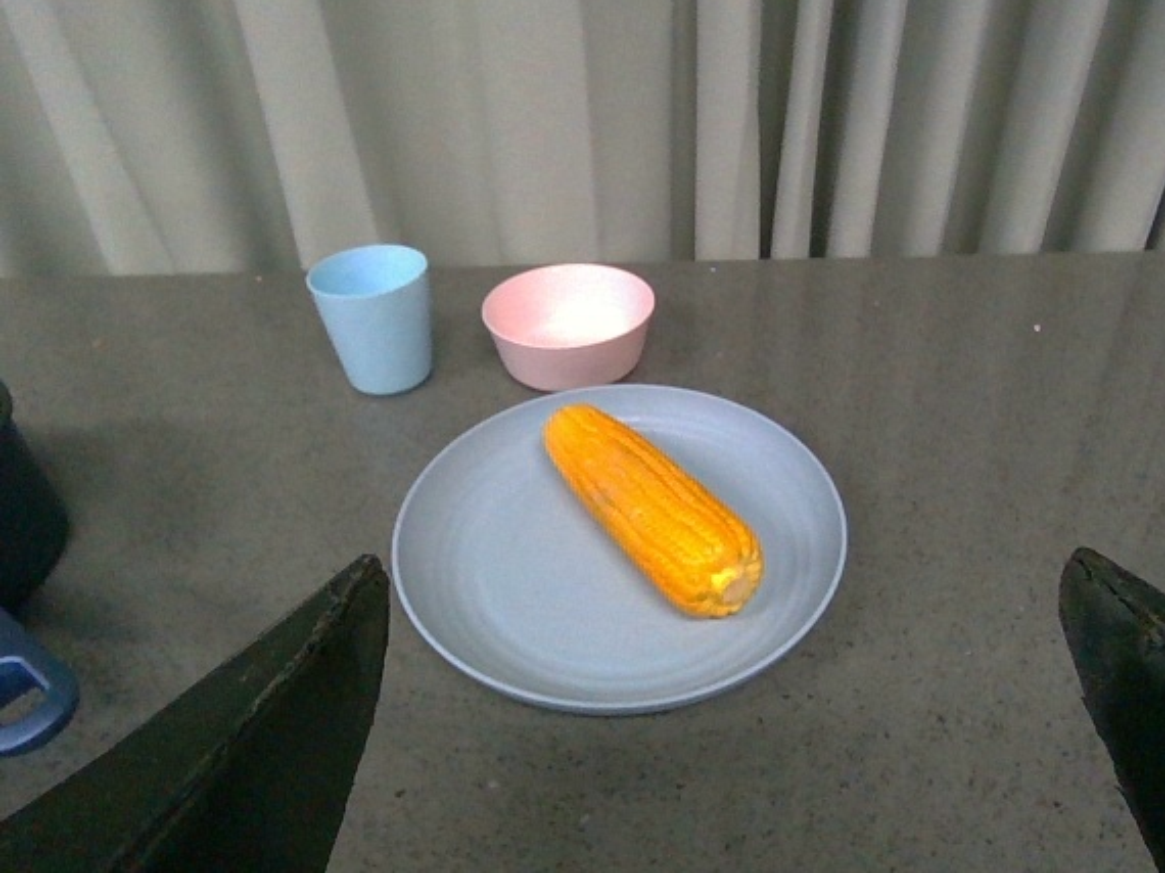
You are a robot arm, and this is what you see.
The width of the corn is 4.8 cm.
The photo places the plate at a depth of 39.9 cm.
